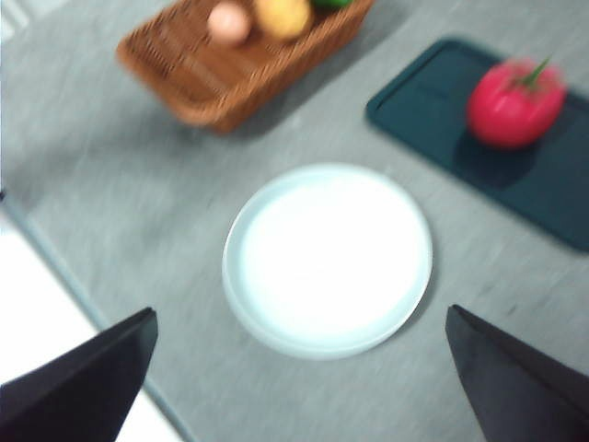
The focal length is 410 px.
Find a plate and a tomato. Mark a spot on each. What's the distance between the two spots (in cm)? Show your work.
Plate: pixel (327, 260), depth ≈ 38.5 cm
Tomato: pixel (513, 104), depth ≈ 36.1 cm
Offset in the image plane ≈ 21.1 cm
Depth offset = 38.5 - 36.1 = 2.4 cm
Straight-line distance = sqrt(offset in the image plane^2 + depth offset^2) = sqrt(21.1^2 + 2.4^2) = 21.2 cm
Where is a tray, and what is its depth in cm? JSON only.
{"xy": [552, 183], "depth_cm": 38.5}
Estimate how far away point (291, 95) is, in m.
0.497
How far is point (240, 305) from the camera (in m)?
0.364
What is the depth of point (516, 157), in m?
0.404
